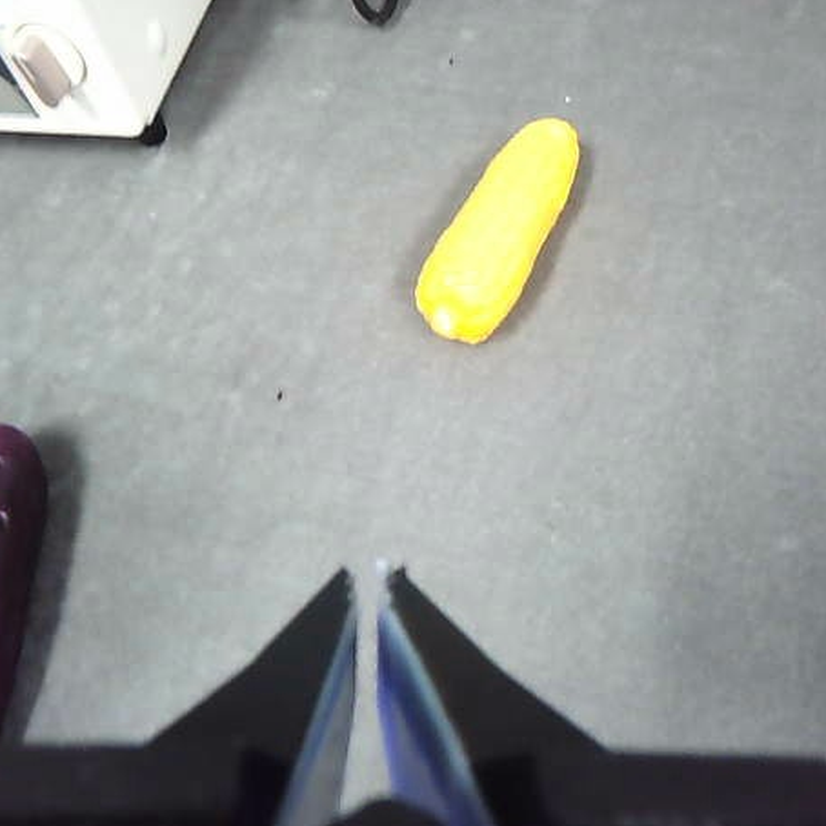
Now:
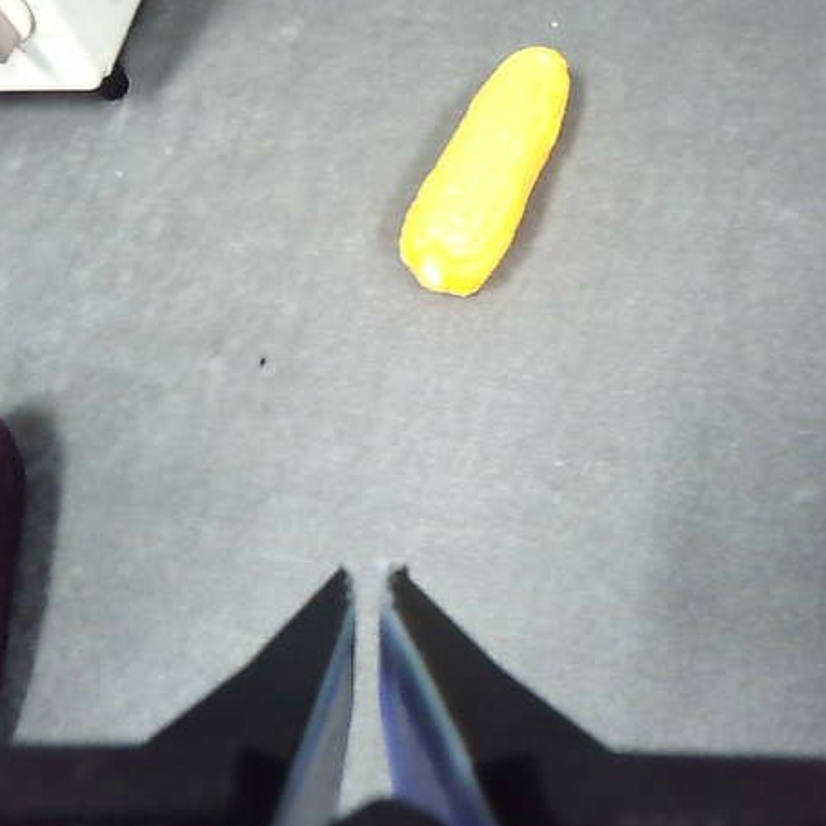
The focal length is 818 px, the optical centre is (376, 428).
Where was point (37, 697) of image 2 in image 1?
[46, 707]
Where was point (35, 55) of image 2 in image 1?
[83, 101]
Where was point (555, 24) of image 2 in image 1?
[568, 99]
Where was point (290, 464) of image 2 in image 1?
[301, 494]
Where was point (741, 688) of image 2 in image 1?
[722, 726]
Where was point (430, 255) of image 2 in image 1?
[443, 304]
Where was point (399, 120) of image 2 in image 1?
[418, 180]
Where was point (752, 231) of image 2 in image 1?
[744, 298]
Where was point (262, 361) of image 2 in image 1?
[279, 395]
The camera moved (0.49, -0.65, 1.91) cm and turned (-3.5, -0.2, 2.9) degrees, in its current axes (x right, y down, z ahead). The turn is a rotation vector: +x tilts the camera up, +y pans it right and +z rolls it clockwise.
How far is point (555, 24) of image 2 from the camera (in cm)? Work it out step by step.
In image 1: (568, 99)
Lens distortion: small
Corrected for the turn = (568, 99) rotated by (3.5, 0.2, -2.9) degrees = (558, 29)
Parallax in y = 29 − 24 = 5 px, too small to triangulate
Depth ≈ 41.6 cm
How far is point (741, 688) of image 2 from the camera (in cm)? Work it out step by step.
In image 1: (722, 726)
Lens distortion: small
Corrected for the turn = (722, 726) rotated by (3.5, 0.2, -2.9) degrees = (732, 654)
Parallax in y = 654 − 688 = -34 px
Pixels from centre = 654 − 428 = 226 px
Depth = (focal length × move down − pixels from centre × move ahead) ÷ parallax = (818 × (-0.65) − 226 × 1.91) ÷ (-34) = (-531.7 − 431.66) ÷ (-34) = -963.36 ÷ (-34) = 28.3 cm
